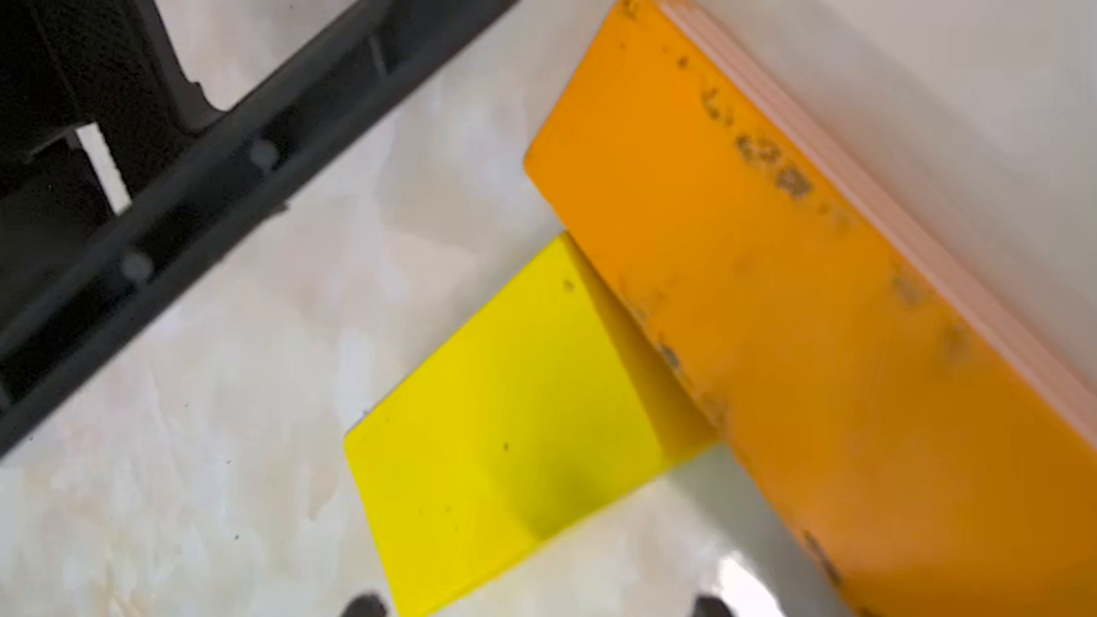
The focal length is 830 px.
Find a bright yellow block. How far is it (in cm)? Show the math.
Position in the image: (539, 417)
Opposite edges: (436, 351), (561, 529)
Span in the image = √((561 - 436)² + (529 - 351)²) = 218 px
Physical span ≈ 3.0 cm
Distance from the camera = focal length · physical span / span in the image = 830 · 3.0 / 218 = 11.4 cm
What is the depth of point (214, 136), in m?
0.081
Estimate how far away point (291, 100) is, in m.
0.083
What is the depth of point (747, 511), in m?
0.105
